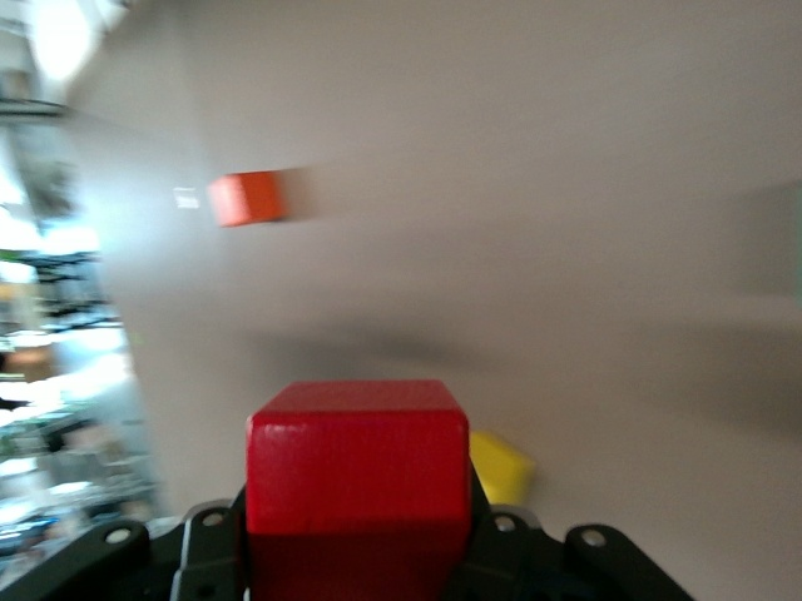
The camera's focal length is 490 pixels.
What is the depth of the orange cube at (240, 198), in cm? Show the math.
Actual size ≈ 7.7 cm
Edge pixels: (212, 203), (280, 193)
Apparent size = sqrt((280 - 212)^2 + (203 - 193)^2) = 69 px
Depth = focal length * actual size / apparent size = 490 * 7.7 / 69 = 54.7 cm
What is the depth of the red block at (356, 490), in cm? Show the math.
Actual size ≈ 5.1 cm
Edge pixels: (247, 490), (469, 490)
Apparent size = 469 - 247 = 222 px
Depth = focal length * actual size / apparent size = 490 * 5.1 / 222 = 11.3 cm
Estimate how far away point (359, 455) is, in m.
0.11
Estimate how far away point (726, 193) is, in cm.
23.6
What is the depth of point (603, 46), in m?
0.26
